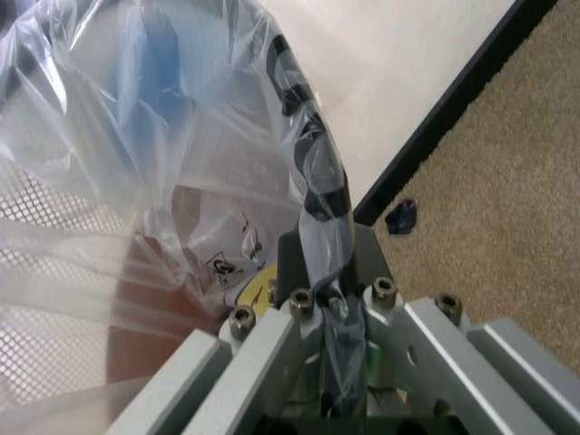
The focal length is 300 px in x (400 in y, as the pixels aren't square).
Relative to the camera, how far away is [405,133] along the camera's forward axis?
463 mm

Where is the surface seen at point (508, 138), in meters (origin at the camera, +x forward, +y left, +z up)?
(0.406, -0.309, 0.085)

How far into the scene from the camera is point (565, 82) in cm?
37.2

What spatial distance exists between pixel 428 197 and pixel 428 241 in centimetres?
5.6

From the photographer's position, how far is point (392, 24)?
37.6 centimetres

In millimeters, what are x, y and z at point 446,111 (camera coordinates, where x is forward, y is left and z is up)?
(454, -247, 125)

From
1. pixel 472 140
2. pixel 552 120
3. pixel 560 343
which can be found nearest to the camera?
pixel 560 343

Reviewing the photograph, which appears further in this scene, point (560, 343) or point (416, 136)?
point (416, 136)

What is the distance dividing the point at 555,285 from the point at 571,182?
9.4 centimetres

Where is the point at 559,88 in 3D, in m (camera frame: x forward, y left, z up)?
(0.375, -0.351, 0.126)

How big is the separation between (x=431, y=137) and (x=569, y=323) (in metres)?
0.25

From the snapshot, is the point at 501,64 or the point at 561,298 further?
the point at 501,64

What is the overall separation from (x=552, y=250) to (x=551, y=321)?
6.2cm

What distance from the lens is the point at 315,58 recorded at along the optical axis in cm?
37.6

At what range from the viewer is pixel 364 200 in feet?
1.69

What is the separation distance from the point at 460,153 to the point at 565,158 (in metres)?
0.12

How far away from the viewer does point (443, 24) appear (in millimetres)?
390

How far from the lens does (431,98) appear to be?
1.451 feet

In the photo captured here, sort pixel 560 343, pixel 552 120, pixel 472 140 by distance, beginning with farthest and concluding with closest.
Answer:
1. pixel 472 140
2. pixel 552 120
3. pixel 560 343

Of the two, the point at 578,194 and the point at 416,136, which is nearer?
the point at 578,194

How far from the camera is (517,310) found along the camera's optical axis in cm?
34.9

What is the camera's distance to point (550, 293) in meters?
0.33
